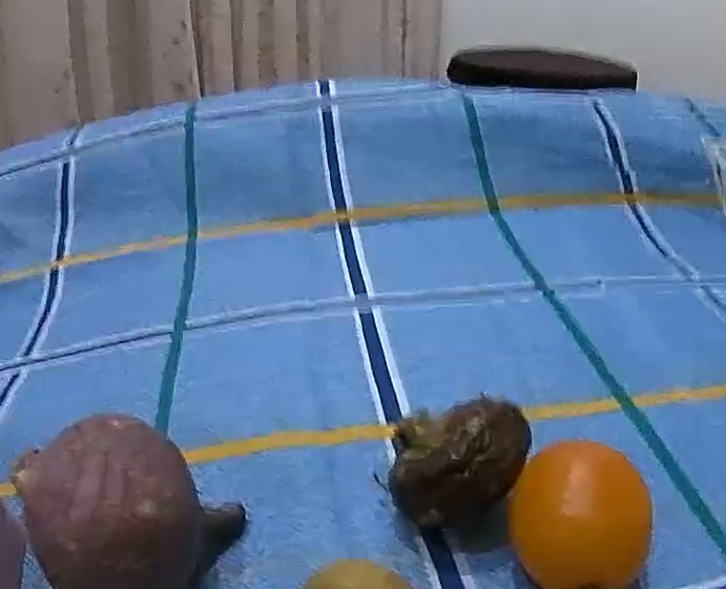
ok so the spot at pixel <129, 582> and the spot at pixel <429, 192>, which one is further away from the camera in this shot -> The spot at pixel <429, 192> is more distant.
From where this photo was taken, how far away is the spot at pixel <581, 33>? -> It's roughly 232.4 cm from the lens.
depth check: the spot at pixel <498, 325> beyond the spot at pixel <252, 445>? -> yes
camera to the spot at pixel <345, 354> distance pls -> The depth is 24.0 cm.
